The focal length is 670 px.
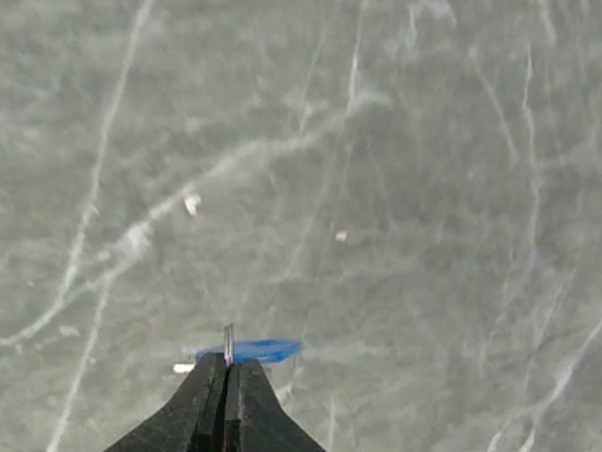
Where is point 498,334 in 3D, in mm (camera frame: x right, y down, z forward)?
(97, 54, 331)

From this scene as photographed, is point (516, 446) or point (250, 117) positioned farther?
point (250, 117)

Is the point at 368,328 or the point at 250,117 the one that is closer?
the point at 368,328

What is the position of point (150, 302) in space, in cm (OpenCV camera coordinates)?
(-7.3, 3.7, 31.6)

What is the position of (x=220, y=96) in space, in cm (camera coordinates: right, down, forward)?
(-4.2, -6.6, 34.9)

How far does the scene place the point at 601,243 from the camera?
13.80 inches

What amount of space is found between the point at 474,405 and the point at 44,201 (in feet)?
0.766

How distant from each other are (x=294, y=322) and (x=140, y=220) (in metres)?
0.091

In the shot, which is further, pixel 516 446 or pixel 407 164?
pixel 407 164

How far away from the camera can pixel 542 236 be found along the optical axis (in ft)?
1.141

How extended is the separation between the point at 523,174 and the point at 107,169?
0.214 meters

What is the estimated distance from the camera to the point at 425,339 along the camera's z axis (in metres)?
0.327

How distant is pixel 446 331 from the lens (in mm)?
329

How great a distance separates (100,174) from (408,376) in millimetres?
182

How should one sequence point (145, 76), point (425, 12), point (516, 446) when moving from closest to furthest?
point (516, 446) → point (145, 76) → point (425, 12)

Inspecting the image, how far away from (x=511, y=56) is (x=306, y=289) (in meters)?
0.171

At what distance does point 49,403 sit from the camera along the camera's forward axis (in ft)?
0.977

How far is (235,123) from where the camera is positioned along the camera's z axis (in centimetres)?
34.6

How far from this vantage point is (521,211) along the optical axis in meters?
0.350

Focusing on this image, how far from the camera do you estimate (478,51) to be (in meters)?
0.372

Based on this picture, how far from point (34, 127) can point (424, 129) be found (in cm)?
20.0

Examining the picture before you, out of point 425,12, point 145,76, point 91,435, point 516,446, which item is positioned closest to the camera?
point 91,435

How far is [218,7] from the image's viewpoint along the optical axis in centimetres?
36.2
